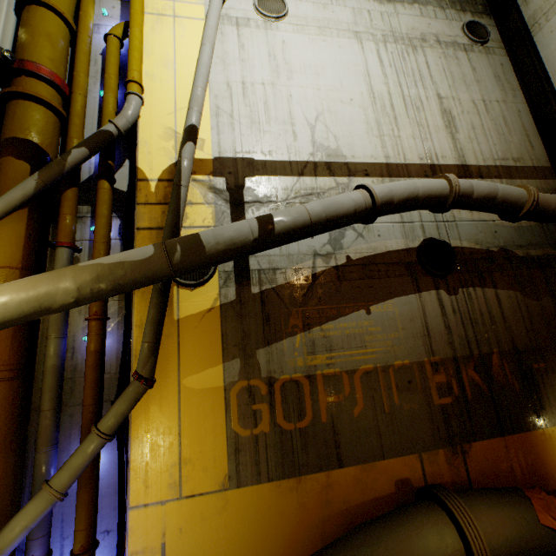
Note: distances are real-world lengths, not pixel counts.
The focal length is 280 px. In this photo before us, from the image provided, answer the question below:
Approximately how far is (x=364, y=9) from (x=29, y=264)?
945 centimetres

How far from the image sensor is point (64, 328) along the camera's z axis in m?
4.22

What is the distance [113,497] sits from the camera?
4.06 meters

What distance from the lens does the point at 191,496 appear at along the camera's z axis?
3.84m

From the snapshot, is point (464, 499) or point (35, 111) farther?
point (35, 111)

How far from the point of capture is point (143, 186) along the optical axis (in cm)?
491

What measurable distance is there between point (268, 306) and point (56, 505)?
4.11 metres

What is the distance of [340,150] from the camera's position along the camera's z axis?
5.83 m

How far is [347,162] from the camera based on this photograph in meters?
5.78

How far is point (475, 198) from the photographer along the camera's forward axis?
181 inches

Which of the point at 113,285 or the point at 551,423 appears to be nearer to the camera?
the point at 113,285

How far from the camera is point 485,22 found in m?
7.87

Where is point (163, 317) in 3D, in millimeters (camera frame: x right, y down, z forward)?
(-1666, 577, 4055)

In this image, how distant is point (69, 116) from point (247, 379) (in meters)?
5.68

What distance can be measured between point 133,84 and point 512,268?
8.17 meters

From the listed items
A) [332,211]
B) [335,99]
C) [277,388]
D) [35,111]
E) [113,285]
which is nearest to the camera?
[113,285]

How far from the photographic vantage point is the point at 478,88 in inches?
279

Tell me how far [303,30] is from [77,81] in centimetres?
506

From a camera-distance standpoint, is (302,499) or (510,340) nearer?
(302,499)

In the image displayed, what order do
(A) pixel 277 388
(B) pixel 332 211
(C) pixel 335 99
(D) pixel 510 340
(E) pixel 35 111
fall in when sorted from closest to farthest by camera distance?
(B) pixel 332 211, (A) pixel 277 388, (E) pixel 35 111, (D) pixel 510 340, (C) pixel 335 99

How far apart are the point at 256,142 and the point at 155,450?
5.54 metres

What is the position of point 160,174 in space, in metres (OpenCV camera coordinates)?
(-2.12, -1.87, 5.02)

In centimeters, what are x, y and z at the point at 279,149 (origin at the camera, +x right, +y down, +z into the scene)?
(3, -257, 558)
